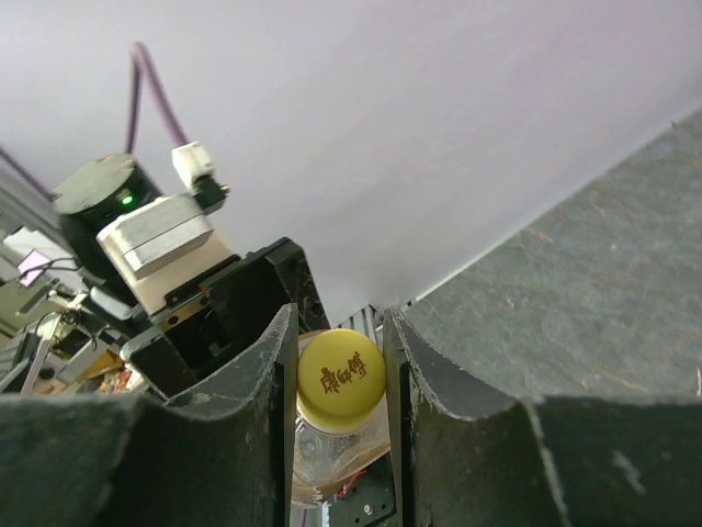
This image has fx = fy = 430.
Which sits closer to the camera, point 668,244 or point 312,91, in this frame? Tell me briefly.
Pretty sure it's point 668,244.

Verify: point 660,240 has smaller depth from the camera than point 497,281. Return a boolean.
true

is point 629,202 behind point 457,281 depth-wise
Return a boolean.
false

Estimate depth: point 451,62. Tell me briefly.
Roughly 64.0 centimetres.

